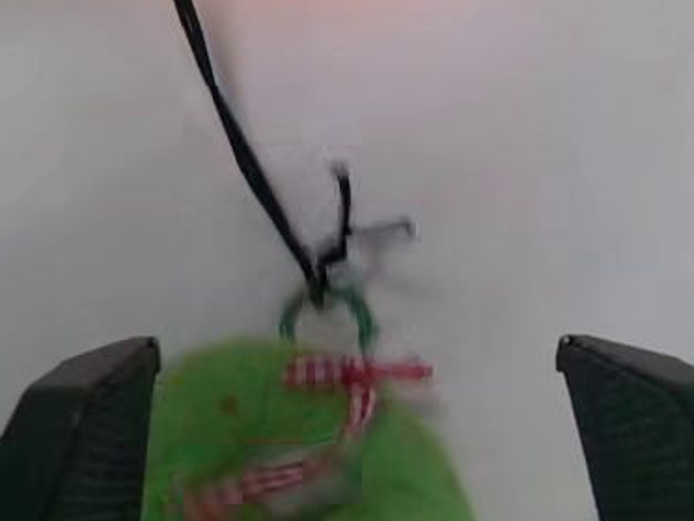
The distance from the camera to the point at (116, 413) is 8.0 cm.
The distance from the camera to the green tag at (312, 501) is 14.9 cm.
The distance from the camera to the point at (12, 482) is 6.2 cm.
